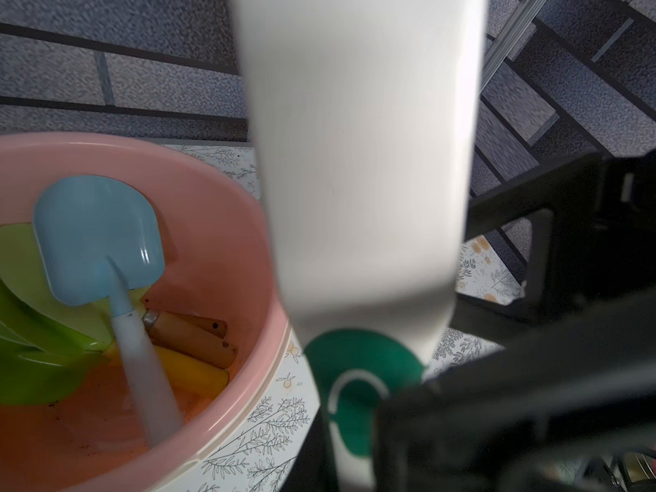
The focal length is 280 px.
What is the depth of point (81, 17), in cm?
32.1
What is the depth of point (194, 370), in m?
0.241
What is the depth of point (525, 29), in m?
0.639
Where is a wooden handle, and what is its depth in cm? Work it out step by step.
Pixel: (181, 335)
Edges: (154, 322), (232, 361)
Apparent size = √((232 - 154)² + (361 - 322)²) = 87 px
Actual size ≈ 7.4 cm
Depth = focal length × actual size / apparent size = 280 × 7.4 / 87 = 23.8 cm
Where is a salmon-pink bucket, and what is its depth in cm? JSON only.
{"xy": [71, 445], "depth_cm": 21.3}
